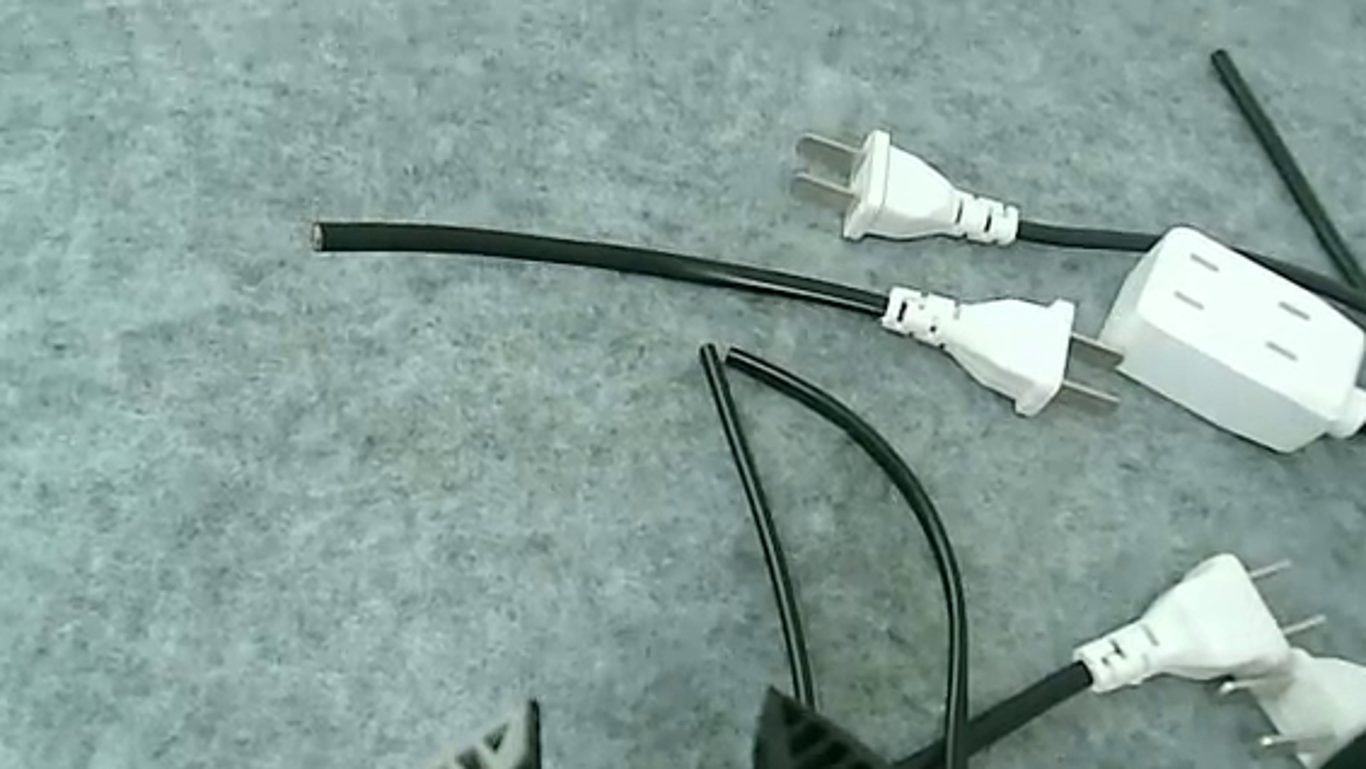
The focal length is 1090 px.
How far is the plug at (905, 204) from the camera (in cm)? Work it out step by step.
Real span ≈ 1.9 cm
Endpoints: (904, 237), (907, 153)
Span in pixels = √((907 − 904)² + (237 − 153)²) = 84 px
Depth = focal length × real span / span in pixels = 1090 × 1.9 / 84 = 24.7 cm
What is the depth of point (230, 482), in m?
0.207
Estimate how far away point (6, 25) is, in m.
0.241
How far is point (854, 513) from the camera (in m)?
0.223
